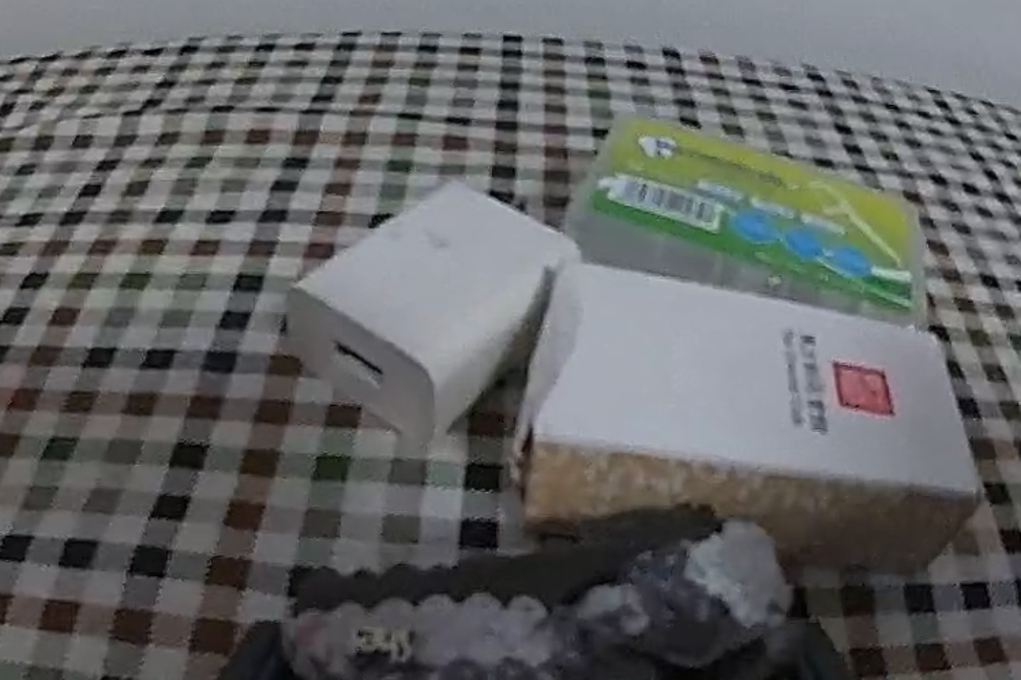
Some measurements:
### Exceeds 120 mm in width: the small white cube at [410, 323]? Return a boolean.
false

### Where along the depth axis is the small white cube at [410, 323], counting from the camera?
roughly 164 mm

